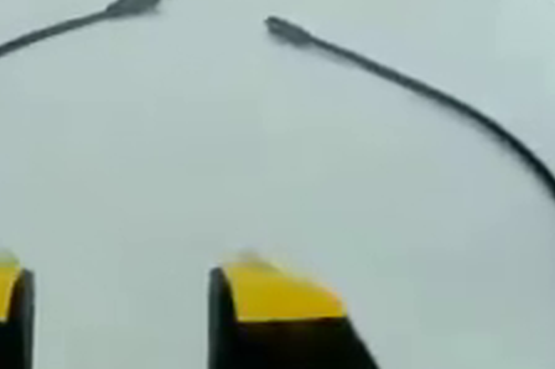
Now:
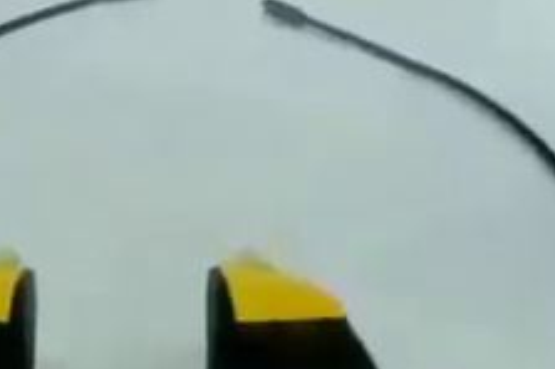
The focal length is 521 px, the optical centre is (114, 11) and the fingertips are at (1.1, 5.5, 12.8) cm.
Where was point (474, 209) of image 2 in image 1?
[472, 226]
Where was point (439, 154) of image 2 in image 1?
[439, 173]
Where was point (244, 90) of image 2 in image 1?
[248, 109]
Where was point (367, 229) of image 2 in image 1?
[369, 246]
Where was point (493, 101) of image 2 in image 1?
[492, 120]
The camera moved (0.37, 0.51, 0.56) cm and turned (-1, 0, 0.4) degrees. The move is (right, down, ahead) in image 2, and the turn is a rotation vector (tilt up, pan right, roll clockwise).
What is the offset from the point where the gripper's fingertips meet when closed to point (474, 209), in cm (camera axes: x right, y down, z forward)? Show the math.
Match in image 1: (472, 226)
Lens distortion: too large to triangulate
Estimated depth: about 14.8 cm
Right of the camera: about 13.2 cm
Down from the camera: about 7.3 cm
From the fingertips = (right, down, depth) - fingertips = (13.2, 7.3, 14.8) - (1.1, 5.5, 12.8) = (12.1, 1.8, 2.0) cm
If I closed now, would that point be between the fingertips? no
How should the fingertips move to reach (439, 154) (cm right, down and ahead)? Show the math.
Match in image 1: (439, 173)
Lens distortion: too large to triangulate
Estimated depth: about 18.2 cm
Right of the camera: about 13.6 cm
Down from the camera: about 6.0 cm
From the fingertips = (right, down, depth) - fingertips = (13.6, 6.0, 18.2) - (1.1, 5.5, 12.8) = (12.5, 0.5, 5.4) cm
If I closed now, would that point be between the fingertips? no
